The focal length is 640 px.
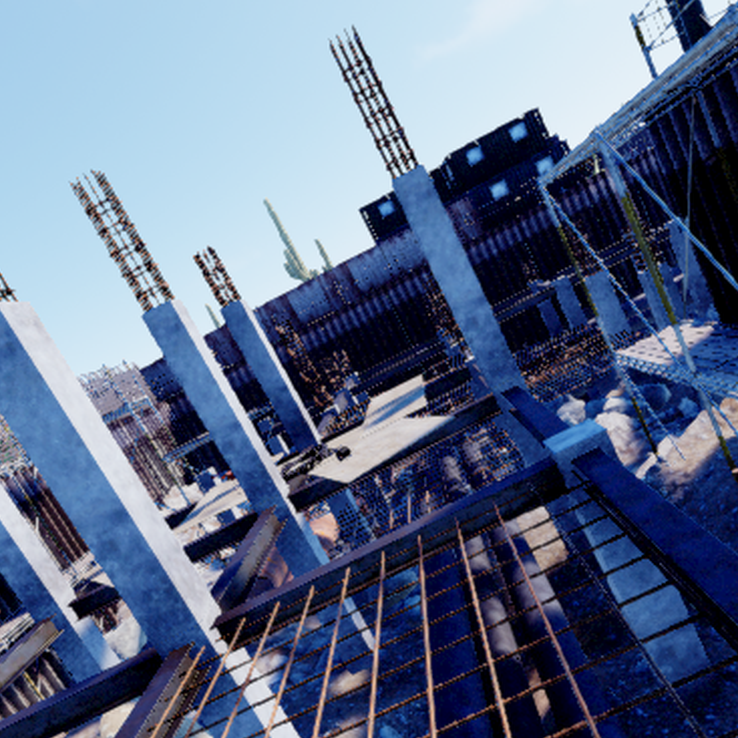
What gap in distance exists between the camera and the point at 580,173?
3732cm

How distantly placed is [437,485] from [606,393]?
47.4 ft

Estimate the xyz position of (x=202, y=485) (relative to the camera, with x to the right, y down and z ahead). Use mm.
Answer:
(-5773, 4179, 22576)

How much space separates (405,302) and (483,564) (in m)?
25.3

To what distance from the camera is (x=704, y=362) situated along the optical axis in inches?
399

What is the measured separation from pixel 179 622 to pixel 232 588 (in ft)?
6.20

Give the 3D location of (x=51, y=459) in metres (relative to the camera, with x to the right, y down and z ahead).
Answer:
(-3.36, 1.00, 7.01)

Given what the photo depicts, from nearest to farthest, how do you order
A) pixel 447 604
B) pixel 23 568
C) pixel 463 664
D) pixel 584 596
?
pixel 463 664 → pixel 447 604 → pixel 584 596 → pixel 23 568

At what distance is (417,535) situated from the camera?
718 centimetres

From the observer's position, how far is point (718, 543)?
397 cm

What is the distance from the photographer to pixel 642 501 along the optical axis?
503 cm

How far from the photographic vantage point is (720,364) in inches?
381

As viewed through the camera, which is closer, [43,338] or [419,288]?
[43,338]

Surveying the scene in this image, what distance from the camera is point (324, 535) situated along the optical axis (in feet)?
72.3

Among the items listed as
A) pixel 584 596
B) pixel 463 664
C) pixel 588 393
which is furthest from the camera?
pixel 588 393

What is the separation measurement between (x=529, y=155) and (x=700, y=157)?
31012mm

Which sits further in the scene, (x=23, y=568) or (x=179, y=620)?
(x=23, y=568)

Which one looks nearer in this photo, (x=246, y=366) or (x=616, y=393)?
(x=616, y=393)

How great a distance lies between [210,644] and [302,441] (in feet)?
32.8

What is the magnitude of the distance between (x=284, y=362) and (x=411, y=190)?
26.1m

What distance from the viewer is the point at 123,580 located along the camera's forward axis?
712 cm

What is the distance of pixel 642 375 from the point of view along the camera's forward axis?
21.4 m

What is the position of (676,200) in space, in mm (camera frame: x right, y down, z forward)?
(5555, -2976, 11650)
